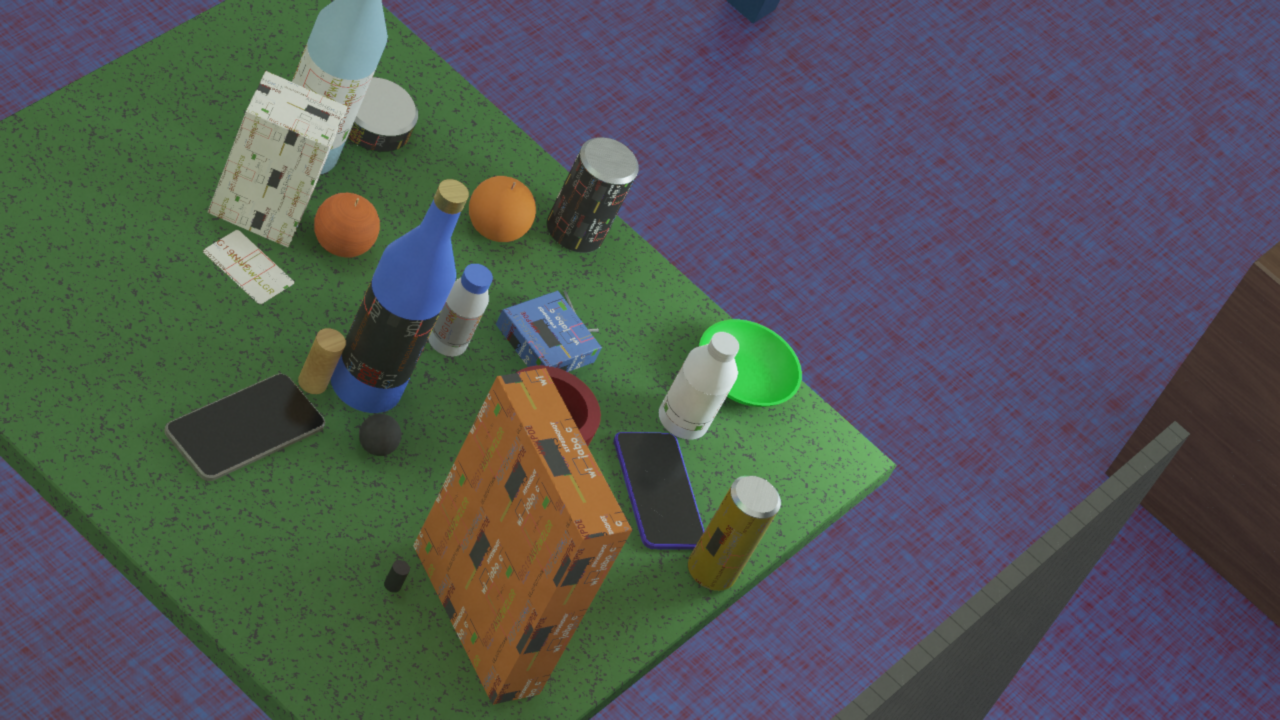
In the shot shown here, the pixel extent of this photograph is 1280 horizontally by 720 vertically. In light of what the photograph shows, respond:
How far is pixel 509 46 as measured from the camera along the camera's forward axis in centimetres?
554.1

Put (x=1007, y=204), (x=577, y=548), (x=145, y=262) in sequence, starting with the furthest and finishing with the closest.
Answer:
(x=1007, y=204), (x=145, y=262), (x=577, y=548)

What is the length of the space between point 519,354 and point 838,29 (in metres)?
2.112

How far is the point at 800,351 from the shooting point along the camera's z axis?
17.514 feet

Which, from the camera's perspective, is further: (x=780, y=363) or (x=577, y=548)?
(x=780, y=363)

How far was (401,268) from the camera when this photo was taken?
11.722ft

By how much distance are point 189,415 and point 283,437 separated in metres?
0.096

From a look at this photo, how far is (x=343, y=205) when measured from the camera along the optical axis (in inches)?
149.53

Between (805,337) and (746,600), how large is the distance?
0.522 meters

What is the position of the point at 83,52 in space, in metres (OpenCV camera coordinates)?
(-0.797, -0.440, 5.228)

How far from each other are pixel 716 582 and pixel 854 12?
7.613 feet

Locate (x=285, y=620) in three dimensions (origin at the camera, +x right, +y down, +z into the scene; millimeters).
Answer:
(-341, 250, 3509)

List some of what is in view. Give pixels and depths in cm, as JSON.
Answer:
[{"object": "ball", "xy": [380, 434], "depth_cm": 364.8}, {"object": "card", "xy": [248, 267], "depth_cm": 378.1}]

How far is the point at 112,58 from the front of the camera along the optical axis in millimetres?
5240

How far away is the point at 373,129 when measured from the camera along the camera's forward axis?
154.52 inches

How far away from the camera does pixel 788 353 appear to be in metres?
3.938

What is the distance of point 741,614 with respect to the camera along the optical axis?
4.977m

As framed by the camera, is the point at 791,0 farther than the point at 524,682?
Yes
